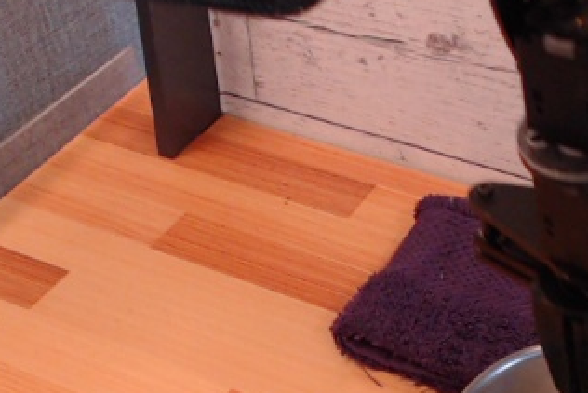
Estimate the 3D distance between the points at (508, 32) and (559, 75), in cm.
1.9
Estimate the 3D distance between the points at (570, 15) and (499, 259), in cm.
10.9
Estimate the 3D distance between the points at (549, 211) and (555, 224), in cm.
0.4
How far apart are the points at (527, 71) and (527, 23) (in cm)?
1.3
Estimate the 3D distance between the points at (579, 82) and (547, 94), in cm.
1.1
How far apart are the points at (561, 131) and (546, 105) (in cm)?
0.8
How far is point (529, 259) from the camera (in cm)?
36.5
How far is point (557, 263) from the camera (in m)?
0.336
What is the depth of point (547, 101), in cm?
29.2
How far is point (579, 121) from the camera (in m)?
0.290
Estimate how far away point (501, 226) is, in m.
0.355
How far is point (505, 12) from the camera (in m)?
0.286
